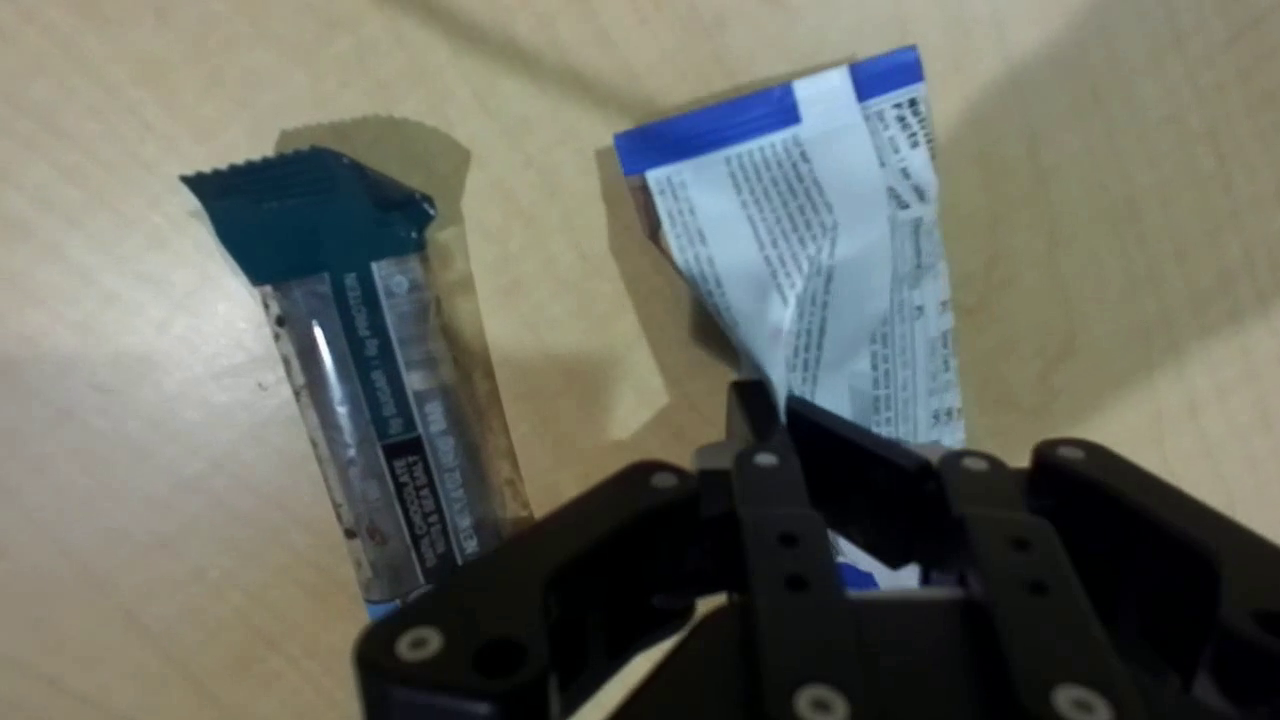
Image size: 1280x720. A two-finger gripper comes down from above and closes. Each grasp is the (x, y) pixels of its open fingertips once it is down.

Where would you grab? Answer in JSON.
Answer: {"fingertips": [[268, 401], [505, 347]]}

